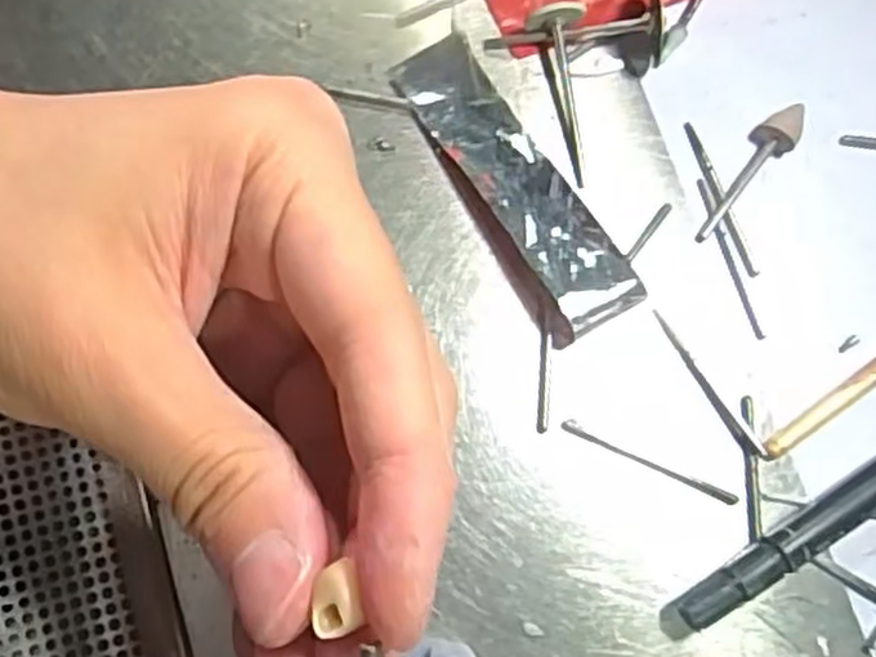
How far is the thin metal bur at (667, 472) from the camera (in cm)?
21.3
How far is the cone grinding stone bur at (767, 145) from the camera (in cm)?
23.0
